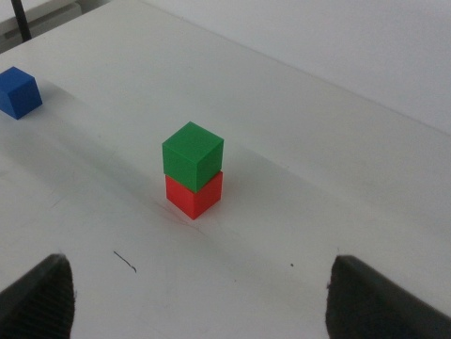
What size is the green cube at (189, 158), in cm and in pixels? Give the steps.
Real span ≈ 6.6 cm
Opposite edges: (176, 180), (207, 131)
Span in pixels = √((207 − 176)² + (180 − 131)²) = 58 px
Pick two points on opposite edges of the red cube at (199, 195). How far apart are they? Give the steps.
Real span ≈ 6.7 cm
Opposite edges: (167, 198), (221, 194)
Span in pixels = √((221 − 167)² + (198 − 194)²) = 54 px
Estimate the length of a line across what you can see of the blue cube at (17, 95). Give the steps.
Real span ≈ 6.8 cm
Opposite edges: (3, 72), (27, 112)
Span in pixels = √((27 − 3)² + (112 − 72)²) = 47 px
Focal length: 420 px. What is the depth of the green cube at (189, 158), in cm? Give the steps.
Depth = focal length × real span / span in pixels = 420 × 6.6 / 58 = 47.8 cm
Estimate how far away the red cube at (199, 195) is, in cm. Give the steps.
Depth = focal length × real span / span in pixels = 420 × 6.7 / 54 = 52.1 cm
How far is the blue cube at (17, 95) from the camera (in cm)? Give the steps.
Depth = focal length × real span / span in pixels = 420 × 6.8 / 47 = 60.8 cm
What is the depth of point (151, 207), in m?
0.539
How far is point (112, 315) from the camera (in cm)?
44.7
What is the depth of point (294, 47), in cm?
73.5
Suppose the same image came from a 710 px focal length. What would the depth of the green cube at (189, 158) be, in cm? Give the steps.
Depth = focal length × real span / span in pixels = 710 × 6.6 / 58 = 80.8 cm
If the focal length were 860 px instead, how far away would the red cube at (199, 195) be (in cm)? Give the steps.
Depth = focal length × real span / span in pixels = 860 × 6.7 / 54 = 106.7 cm
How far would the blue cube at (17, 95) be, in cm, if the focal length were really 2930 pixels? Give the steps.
Depth = focal length × real span / span in pixels = 2930 × 6.8 / 47 = 423.9 cm
